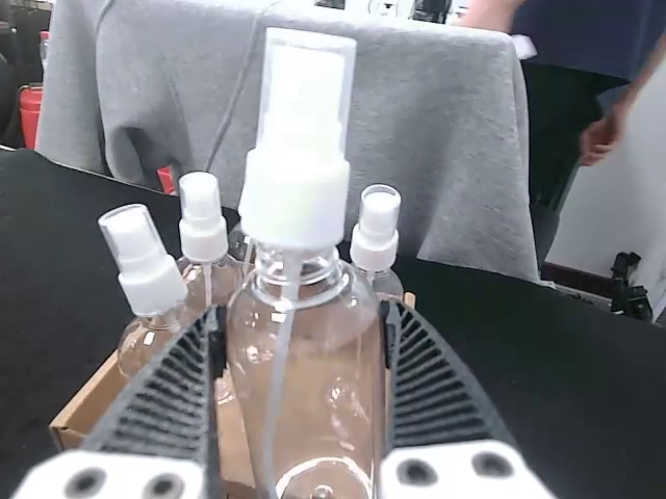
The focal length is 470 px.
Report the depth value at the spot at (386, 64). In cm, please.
33.9 cm or so.
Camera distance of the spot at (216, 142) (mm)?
It's about 446 mm away.
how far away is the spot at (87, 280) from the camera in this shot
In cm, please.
Approximately 38.2 cm.
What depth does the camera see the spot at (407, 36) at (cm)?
I'd say 32.4 cm.
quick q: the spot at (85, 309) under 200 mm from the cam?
No.
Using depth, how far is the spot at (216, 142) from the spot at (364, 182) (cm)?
Estimated: 14.9 cm.
